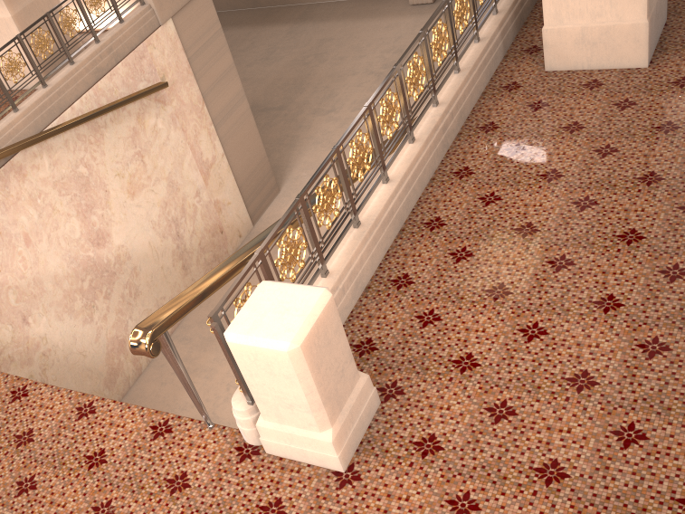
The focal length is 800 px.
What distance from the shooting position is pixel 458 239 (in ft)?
15.8

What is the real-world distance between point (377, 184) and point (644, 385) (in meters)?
1.99

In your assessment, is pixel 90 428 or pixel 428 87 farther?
pixel 428 87

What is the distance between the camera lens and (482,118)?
5.83 meters

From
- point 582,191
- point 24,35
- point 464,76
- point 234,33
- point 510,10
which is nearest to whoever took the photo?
point 582,191

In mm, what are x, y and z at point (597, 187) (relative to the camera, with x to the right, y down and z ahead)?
(1503, -399, 4883)

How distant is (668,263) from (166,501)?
2.83m

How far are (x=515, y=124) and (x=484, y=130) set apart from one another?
0.21 meters

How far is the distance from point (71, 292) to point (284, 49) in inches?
340

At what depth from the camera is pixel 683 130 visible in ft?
16.8

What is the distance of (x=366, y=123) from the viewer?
4718mm

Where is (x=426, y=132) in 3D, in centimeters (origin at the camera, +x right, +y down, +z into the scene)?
(54, -80, 537)

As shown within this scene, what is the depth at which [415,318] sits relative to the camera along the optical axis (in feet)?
14.4

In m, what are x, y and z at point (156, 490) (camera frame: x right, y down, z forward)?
(-0.93, 1.16, 3.85)

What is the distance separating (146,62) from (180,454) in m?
6.01

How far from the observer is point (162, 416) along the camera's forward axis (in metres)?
4.25

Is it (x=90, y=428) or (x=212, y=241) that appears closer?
(x=90, y=428)

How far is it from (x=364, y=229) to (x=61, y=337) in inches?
183

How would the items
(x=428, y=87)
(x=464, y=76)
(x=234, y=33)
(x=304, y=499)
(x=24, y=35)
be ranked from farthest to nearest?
(x=234, y=33), (x=24, y=35), (x=464, y=76), (x=428, y=87), (x=304, y=499)

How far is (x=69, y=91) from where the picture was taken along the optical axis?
803 cm

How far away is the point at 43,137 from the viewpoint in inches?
295

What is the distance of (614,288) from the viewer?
4.20 meters

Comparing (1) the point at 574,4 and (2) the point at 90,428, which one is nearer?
(2) the point at 90,428
